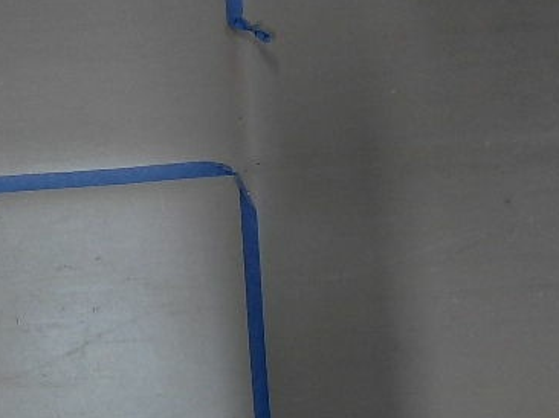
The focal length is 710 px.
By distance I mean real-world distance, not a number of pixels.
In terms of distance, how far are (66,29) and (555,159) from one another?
30.8 cm

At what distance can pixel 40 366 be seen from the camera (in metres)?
0.438

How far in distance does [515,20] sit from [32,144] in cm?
30.1

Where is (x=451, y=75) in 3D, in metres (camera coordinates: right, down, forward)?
(0.103, -0.081, 0.438)

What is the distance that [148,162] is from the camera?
0.429 metres

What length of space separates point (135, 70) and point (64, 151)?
6.6 cm

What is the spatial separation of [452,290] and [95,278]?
0.224 m

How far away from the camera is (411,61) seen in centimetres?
43.5

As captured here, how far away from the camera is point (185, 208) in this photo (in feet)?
1.424

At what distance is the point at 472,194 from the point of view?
44.7cm

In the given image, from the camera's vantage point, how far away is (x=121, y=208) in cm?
43.1

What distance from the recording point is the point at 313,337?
0.449m

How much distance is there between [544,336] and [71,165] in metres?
0.315

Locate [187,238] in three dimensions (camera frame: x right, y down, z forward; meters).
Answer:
(-0.058, 0.019, 0.436)

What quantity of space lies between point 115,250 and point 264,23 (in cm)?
16.7

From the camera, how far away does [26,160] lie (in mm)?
424

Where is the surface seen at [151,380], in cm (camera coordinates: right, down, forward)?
(-8.1, 11.0, 44.4)

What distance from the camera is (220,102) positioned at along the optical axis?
0.429 metres
